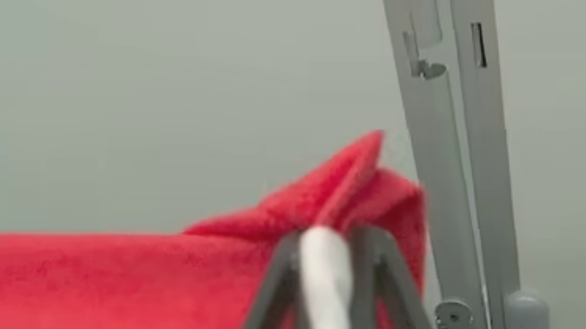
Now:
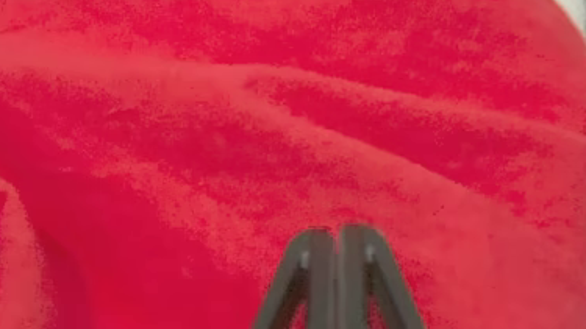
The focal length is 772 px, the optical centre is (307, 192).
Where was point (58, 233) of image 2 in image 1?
out of view
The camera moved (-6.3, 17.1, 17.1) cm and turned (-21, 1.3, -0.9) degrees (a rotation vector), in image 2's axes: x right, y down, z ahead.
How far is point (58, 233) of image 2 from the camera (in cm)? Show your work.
Same point in image 1: out of view, so can't triangulate
Depth by eye ~ 12.9 cm
